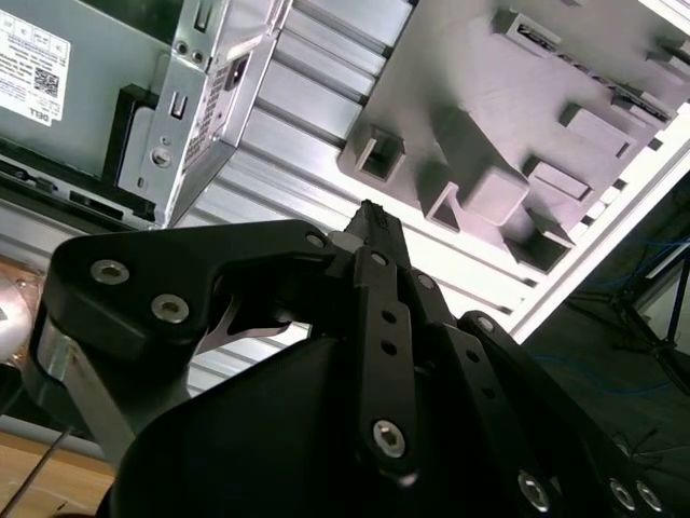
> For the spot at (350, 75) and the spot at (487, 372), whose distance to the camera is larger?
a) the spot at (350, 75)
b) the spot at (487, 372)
a
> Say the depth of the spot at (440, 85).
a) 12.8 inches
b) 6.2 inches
a
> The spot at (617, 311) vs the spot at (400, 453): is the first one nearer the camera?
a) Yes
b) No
b
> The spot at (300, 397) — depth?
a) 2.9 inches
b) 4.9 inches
a
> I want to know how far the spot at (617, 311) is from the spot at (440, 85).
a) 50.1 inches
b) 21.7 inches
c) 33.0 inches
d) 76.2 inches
a
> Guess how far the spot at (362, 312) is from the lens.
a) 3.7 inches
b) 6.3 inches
a
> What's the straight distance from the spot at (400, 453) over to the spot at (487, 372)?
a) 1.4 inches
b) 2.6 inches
a
